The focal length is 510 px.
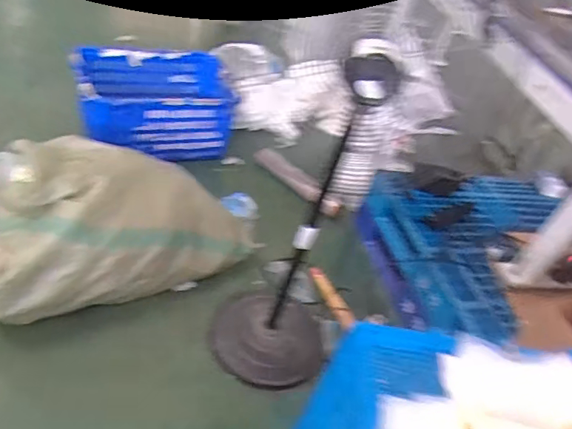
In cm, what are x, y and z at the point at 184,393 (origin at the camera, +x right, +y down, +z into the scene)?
(-31.6, 55.7, 158.3)

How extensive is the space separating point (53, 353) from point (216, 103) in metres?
1.287

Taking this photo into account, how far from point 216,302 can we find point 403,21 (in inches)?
64.64

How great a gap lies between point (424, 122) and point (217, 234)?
128.2 cm

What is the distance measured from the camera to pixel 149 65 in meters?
2.354

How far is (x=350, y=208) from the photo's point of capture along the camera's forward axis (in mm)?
2160

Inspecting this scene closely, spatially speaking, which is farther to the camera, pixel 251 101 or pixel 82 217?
pixel 251 101

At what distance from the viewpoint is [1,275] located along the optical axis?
139.7 cm

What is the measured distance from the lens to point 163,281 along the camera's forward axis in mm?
1693

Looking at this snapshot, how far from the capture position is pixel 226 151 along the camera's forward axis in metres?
2.503

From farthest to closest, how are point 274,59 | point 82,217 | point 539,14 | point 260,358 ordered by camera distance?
point 274,59
point 539,14
point 260,358
point 82,217

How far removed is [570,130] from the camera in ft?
5.248

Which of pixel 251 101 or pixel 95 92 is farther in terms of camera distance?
pixel 251 101

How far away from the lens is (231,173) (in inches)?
100.12

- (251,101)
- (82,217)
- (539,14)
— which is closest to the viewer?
(82,217)

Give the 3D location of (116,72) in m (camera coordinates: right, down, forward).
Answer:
(-0.740, -0.622, 2.219)

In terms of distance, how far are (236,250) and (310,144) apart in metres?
1.097

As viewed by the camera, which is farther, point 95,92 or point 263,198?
point 263,198

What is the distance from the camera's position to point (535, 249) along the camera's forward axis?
1699 mm

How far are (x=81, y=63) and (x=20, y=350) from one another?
3.873 feet

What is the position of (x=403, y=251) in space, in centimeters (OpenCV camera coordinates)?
(46.8, 14.6, 201.4)

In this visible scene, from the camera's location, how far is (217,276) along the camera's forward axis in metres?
1.830

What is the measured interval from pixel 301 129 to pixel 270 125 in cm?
20.7
